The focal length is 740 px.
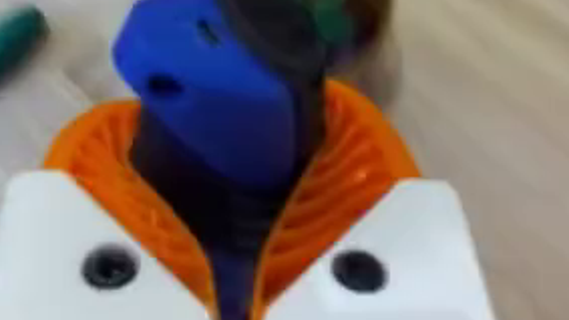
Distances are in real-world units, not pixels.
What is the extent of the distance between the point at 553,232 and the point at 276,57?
0.451 m

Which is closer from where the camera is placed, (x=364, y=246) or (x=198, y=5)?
(x=364, y=246)

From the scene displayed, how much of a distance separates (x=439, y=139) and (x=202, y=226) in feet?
1.456

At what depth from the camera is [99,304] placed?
117mm

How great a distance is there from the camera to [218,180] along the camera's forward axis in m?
0.163

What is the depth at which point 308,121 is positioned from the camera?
159 millimetres

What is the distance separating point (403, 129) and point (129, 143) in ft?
1.470

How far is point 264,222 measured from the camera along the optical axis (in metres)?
0.167

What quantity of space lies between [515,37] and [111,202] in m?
0.543

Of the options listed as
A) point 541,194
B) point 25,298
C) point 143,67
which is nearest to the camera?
point 25,298

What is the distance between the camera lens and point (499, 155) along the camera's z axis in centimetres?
58.1

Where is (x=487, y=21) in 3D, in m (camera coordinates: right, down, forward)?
(0.170, -0.118, 0.629)

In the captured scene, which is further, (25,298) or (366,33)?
(366,33)

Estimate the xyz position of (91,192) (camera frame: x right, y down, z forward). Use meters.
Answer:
(-0.037, 0.006, 0.138)

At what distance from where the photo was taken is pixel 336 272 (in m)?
0.128

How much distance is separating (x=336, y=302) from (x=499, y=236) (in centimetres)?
46.1

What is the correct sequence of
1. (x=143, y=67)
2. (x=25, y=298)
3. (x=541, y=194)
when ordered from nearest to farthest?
1. (x=25, y=298)
2. (x=143, y=67)
3. (x=541, y=194)

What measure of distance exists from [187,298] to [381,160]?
5.3 cm

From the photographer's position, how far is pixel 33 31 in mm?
626

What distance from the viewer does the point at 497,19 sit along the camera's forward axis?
24.77 inches

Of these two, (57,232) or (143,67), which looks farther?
(143,67)

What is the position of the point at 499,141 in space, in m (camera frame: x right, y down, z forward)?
(0.164, -0.015, 0.585)

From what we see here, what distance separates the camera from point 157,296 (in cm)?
11.9
